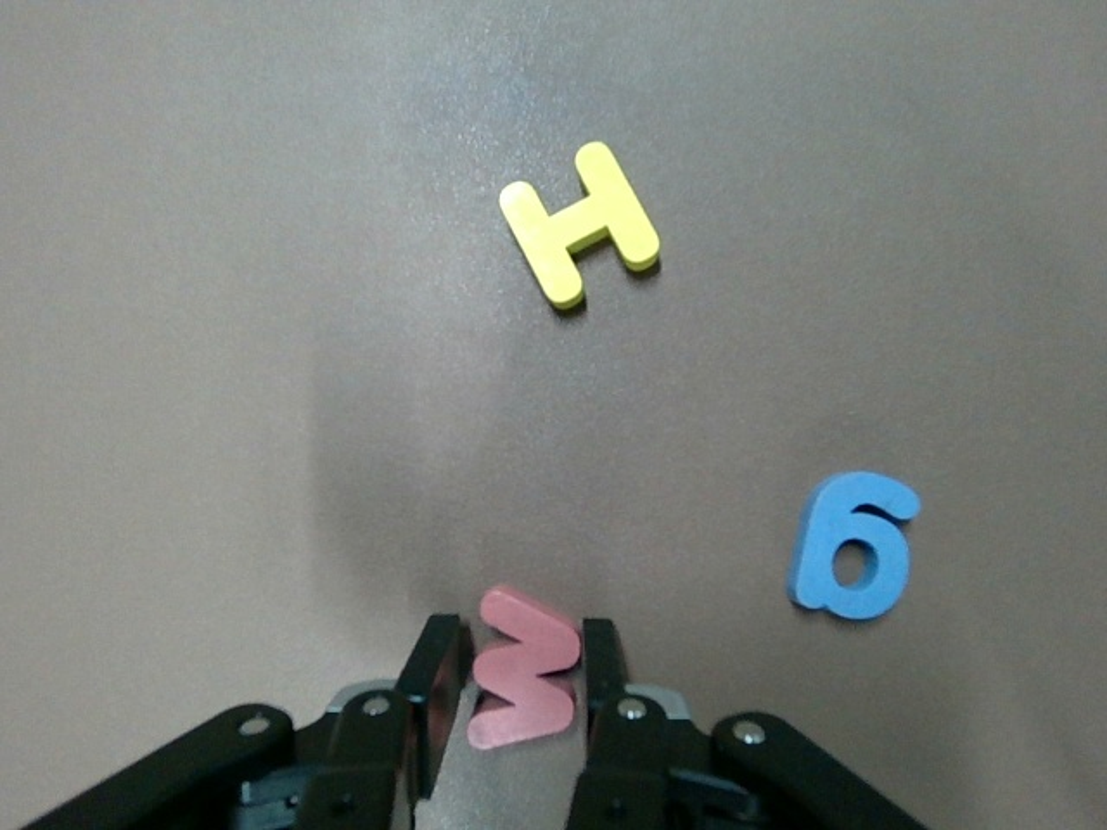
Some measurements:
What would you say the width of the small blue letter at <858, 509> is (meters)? 0.024
